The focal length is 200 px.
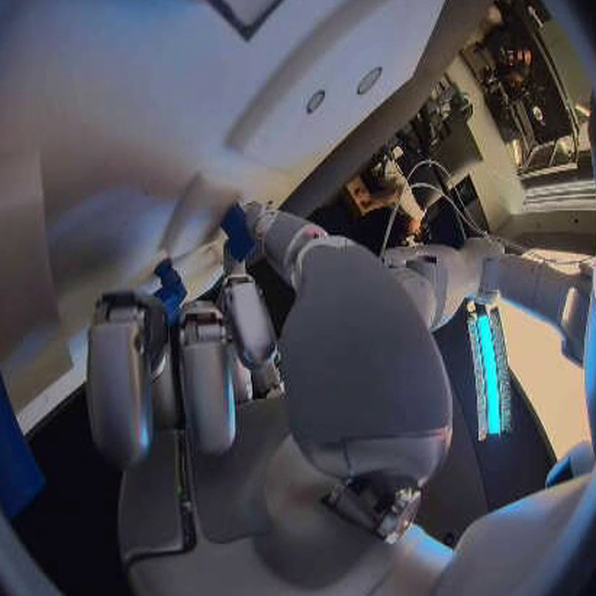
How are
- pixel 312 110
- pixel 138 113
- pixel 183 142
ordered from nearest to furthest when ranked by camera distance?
1. pixel 138 113
2. pixel 183 142
3. pixel 312 110

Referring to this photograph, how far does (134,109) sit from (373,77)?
0.447 ft

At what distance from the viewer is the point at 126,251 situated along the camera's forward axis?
7.6cm

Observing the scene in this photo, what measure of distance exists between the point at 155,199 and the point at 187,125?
3.2 centimetres

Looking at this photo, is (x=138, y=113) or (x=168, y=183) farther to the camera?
(x=168, y=183)

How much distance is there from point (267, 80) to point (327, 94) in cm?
4.3

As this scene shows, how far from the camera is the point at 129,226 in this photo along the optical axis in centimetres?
6.6

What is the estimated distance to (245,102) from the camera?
0.204ft

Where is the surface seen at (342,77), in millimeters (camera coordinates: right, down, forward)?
(26, -94, 77)

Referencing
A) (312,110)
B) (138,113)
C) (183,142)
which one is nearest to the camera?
(138,113)

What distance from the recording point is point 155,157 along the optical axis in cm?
5.2

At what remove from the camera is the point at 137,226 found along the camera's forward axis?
2.75 inches

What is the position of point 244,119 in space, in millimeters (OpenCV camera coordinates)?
(-23, -63, 70)

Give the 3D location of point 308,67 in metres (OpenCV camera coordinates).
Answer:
(0.006, -0.076, 0.059)

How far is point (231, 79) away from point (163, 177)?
0.136ft

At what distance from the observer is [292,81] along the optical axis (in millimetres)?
62

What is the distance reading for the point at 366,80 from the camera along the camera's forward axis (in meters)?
0.09

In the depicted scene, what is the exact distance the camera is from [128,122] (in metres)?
0.03

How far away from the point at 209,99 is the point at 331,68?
0.06 m

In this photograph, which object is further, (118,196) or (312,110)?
(312,110)

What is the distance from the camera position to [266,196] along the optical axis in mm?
162

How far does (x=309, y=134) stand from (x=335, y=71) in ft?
0.15
